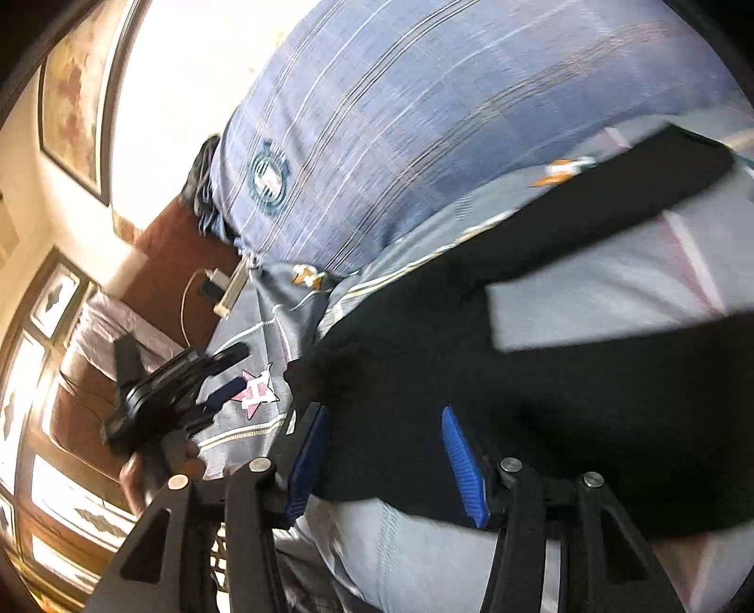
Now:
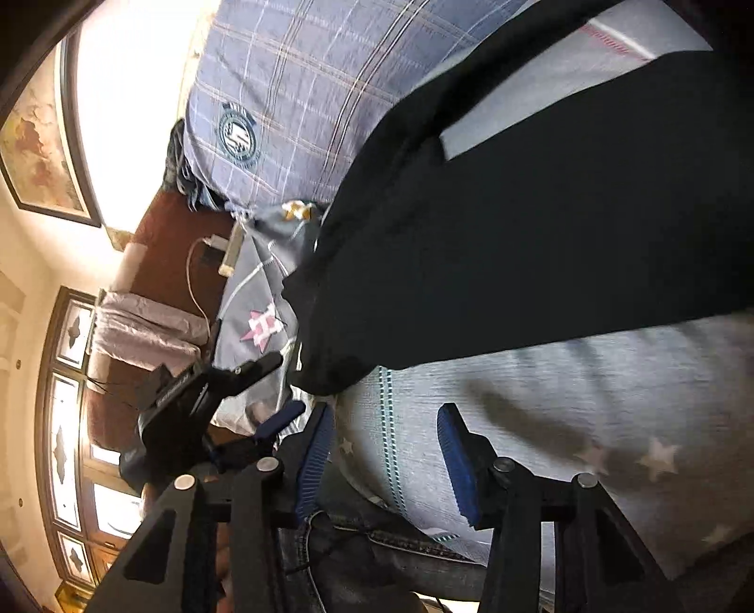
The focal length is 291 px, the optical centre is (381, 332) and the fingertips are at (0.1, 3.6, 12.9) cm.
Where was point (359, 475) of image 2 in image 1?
[343, 569]
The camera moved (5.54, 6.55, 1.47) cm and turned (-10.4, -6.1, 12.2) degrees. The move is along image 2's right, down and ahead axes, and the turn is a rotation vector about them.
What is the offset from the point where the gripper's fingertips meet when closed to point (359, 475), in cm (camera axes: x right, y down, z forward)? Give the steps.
Same point in image 1: (343, 569)
Lens distortion: too large to triangulate
Estimated depth ≈ 22.6 cm
Right of the camera ≈ -1.9 cm
Down from the camera ≈ 12.2 cm
Offset = (right, down, depth) - fingertips = (-1.9, 12.2, 22.6) - (0.1, 3.6, 12.9) = (-2.0, 8.6, 9.7) cm
Is that point where the fingertips would close? no
